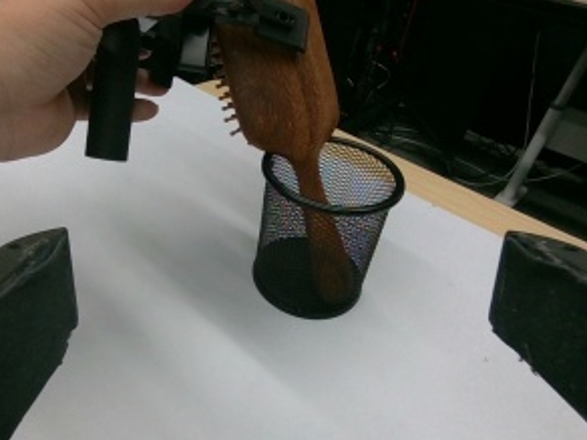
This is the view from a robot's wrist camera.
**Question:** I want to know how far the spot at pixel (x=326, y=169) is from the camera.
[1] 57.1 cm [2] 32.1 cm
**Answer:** 2

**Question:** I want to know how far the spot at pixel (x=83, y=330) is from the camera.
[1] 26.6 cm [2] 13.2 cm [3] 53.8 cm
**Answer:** 1

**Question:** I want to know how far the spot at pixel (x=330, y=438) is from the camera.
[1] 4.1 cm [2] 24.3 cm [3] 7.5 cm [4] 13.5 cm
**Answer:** 2

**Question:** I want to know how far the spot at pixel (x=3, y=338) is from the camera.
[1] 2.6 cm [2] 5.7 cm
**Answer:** 2

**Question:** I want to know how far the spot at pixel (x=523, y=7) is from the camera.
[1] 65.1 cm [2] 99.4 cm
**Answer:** 2

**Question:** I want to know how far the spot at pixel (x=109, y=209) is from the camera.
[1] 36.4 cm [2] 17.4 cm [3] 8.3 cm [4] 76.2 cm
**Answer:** 1

